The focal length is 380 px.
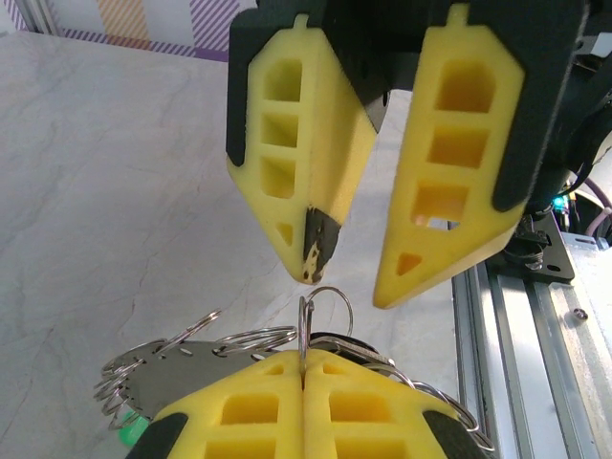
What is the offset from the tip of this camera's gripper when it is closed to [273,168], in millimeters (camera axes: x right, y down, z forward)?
(-8, -52, 7)

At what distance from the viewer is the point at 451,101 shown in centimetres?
7.8

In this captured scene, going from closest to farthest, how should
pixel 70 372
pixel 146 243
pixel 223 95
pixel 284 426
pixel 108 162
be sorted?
pixel 284 426 < pixel 70 372 < pixel 146 243 < pixel 108 162 < pixel 223 95

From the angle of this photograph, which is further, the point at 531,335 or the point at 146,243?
the point at 146,243

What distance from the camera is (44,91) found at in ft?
1.619

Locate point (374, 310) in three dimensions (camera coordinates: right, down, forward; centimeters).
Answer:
(5.6, 6.1, 28.6)

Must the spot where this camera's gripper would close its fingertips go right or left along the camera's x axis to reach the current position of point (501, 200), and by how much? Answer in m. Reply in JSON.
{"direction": "right", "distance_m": 0.038}

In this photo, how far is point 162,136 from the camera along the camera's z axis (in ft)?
1.429

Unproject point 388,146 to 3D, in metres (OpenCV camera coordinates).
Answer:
(0.105, -0.100, 0.448)

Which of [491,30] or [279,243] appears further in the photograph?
[279,243]

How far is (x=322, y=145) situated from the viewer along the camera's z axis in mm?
94

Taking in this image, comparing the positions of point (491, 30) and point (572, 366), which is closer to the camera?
point (491, 30)

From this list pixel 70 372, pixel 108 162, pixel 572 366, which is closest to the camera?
pixel 70 372

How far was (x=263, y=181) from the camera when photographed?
9.8cm

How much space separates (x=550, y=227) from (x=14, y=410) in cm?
44.3

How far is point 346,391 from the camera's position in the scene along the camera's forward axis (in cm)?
7.2

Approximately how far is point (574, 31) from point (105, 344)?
11.16 inches

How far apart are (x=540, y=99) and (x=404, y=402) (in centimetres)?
5.9

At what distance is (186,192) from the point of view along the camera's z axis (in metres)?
0.368

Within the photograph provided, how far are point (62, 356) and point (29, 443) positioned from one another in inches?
2.03

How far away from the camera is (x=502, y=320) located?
0.286m

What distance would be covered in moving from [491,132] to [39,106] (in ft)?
1.815

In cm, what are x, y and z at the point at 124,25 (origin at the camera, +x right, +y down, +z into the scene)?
(-31.8, -37.1, 67.1)

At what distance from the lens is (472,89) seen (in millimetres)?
76

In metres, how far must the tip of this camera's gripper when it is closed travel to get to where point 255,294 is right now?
0.201

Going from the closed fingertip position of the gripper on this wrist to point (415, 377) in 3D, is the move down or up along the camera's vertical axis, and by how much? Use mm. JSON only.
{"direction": "down", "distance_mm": 63}

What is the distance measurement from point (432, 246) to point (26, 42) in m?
0.771
